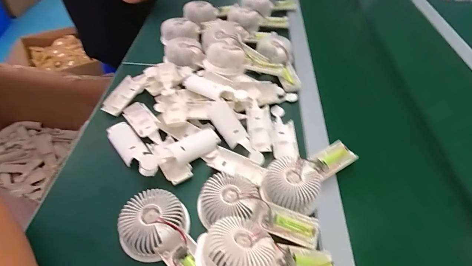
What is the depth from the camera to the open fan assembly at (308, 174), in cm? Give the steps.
Edges: (337, 140), (281, 206)
Actual size across the line of sight ≈ 13.2 cm
Size in pixels = √((337 - 281)² + (206 - 140)²) = 87 px
Focal length ≈ 260 px
Depth = focal length × actual size / size in pixels = 260 × 13.2 / 87 = 39.4 cm
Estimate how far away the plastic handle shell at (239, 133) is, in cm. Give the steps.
Edges: (214, 101), (259, 164)
Actual size across the line of sight ≈ 13.3 cm
Size in pixels = √((259 - 214)² + (164 - 101)²) = 77 px
Depth = focal length × actual size / size in pixels = 260 × 13.3 / 77 = 44.9 cm
